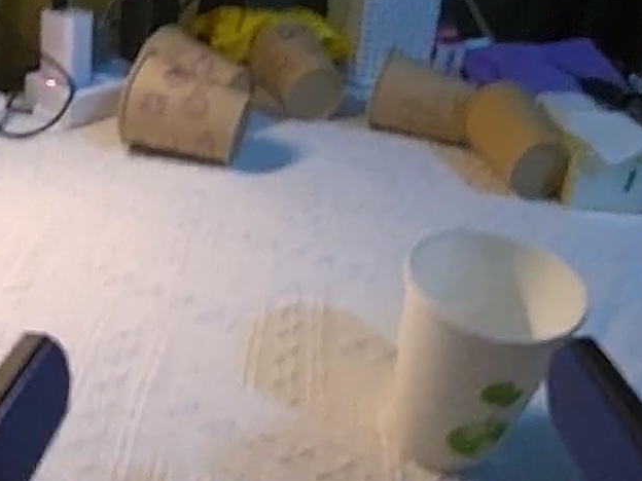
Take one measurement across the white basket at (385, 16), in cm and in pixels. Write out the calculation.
Actual size: about 10.8 cm
Edges: (334, 25), (435, 37)
Apparent size = sqrt((435 - 334)^2 + (37 - 25)^2) = 102 px
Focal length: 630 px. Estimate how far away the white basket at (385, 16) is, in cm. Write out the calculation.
Distance = focal length * actual size / apparent size = 630 * 10.8 / 102 = 66.7 cm
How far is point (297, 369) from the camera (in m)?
0.284
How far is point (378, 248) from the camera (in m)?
0.387
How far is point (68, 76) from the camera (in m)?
0.485
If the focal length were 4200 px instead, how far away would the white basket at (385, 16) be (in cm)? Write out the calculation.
Distance = focal length * actual size / apparent size = 4200 * 10.8 / 102 = 444.7 cm
